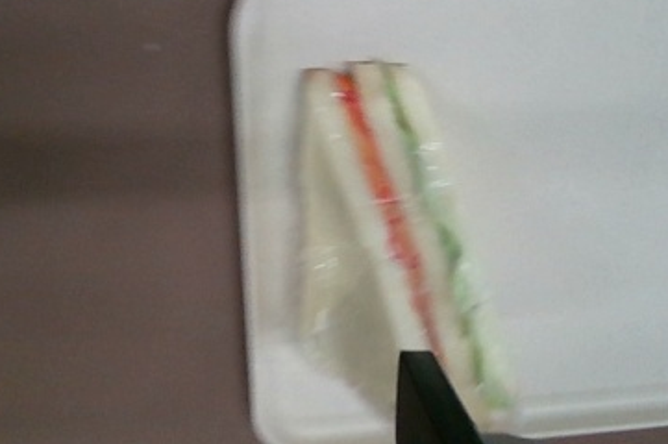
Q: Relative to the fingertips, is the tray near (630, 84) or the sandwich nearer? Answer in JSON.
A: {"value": "sandwich"}
